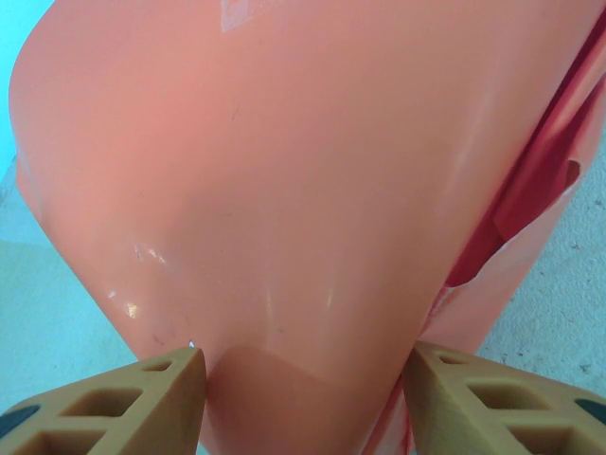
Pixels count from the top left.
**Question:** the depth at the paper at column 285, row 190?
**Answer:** ~9.0 cm

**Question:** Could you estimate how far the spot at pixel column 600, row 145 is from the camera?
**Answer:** ~11.5 cm

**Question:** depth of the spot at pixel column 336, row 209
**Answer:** ~8.2 cm

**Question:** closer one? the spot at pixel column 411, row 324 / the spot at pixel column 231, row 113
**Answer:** the spot at pixel column 411, row 324

